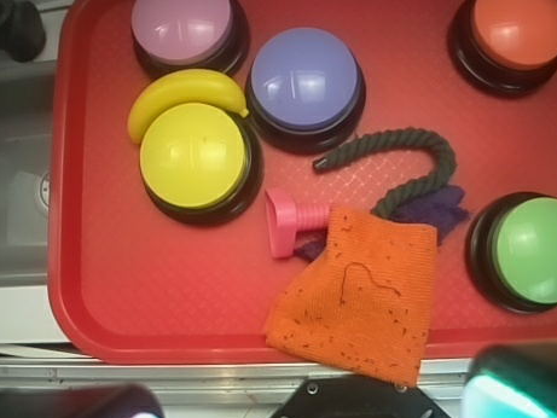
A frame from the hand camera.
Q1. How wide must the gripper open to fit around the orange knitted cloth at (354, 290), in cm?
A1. 8.7

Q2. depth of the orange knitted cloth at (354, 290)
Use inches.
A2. 9.5

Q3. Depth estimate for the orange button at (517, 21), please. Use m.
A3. 0.251

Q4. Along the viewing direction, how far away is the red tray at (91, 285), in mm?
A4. 273

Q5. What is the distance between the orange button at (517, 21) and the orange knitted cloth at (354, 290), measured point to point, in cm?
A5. 20.9

